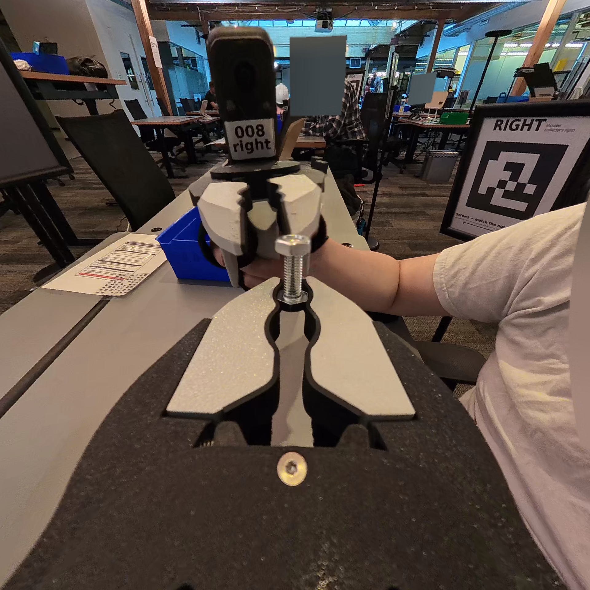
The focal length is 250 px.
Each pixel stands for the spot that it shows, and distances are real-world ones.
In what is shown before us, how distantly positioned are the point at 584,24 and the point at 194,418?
7.756 meters

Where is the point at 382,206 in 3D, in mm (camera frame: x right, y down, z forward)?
(1056, -1067, 2978)

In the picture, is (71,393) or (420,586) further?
(71,393)

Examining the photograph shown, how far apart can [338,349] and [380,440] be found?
1.16 inches

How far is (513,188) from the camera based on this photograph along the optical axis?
56.7cm

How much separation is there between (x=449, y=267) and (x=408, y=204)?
10.181 feet

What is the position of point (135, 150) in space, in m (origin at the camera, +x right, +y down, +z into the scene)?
(-0.761, -0.691, 1.183)

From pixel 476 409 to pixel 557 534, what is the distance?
0.130 metres

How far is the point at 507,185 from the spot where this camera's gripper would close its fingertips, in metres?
0.700

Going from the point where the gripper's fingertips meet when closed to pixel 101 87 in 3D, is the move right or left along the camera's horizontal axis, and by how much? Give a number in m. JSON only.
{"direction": "left", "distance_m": 1.693}

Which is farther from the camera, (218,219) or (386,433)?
(218,219)

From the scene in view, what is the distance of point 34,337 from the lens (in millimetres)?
422

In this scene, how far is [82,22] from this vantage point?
15.552ft

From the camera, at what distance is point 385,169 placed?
14.093 ft

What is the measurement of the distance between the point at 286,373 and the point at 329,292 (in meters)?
0.286

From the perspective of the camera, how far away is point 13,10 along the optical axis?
4.206 meters

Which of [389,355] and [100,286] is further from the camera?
[100,286]

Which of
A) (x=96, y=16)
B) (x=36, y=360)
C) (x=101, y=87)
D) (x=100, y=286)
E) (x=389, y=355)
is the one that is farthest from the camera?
(x=96, y=16)

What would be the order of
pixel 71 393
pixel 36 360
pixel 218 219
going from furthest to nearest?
1. pixel 36 360
2. pixel 71 393
3. pixel 218 219

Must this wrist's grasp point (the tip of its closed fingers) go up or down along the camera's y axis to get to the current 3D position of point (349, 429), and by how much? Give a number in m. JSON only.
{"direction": "down", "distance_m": 0.040}

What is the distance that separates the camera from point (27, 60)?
1560 mm

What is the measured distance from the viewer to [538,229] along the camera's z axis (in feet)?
0.888

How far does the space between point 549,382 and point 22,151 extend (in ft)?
3.801

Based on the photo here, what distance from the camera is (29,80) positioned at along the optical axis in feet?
5.026

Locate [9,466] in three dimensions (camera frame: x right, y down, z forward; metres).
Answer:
(-0.315, 0.190, 0.274)

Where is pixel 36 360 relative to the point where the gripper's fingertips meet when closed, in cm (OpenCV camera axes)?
(-40.1, 11.0, 24.0)

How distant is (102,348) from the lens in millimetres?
405
